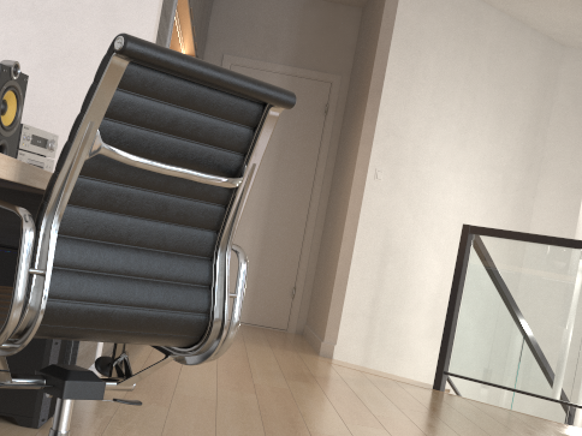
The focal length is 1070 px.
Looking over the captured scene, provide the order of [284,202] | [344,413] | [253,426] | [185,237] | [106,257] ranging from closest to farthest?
1. [106,257]
2. [185,237]
3. [253,426]
4. [344,413]
5. [284,202]

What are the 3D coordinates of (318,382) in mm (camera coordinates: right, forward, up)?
(144, 5649, -878)

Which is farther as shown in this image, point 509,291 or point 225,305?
point 509,291

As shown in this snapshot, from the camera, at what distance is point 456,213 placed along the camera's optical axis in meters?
7.99

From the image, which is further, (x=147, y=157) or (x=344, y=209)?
(x=344, y=209)

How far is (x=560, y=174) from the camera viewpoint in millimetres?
8854

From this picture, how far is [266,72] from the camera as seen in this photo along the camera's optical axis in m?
8.71

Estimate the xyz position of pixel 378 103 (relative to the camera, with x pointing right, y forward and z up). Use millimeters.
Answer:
(577, 7160, 756)

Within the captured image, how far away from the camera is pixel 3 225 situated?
3415 mm

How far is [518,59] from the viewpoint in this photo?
8379 millimetres

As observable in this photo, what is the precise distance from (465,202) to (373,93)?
1364mm

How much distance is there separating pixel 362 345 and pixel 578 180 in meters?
2.69

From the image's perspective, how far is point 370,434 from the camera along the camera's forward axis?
4.25 metres

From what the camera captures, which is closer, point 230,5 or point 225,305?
point 225,305

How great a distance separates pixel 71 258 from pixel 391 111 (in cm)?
545

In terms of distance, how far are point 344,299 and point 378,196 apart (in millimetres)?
742

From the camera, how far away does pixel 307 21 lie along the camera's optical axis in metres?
8.74

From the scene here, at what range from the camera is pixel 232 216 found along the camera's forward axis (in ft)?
7.32

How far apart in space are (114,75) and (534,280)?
14.9ft

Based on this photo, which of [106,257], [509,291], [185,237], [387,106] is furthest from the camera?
[387,106]

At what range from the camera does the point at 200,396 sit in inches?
174

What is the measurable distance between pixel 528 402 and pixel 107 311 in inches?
221

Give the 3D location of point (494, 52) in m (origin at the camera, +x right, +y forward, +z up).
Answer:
(1.52, 8.12, 1.24)
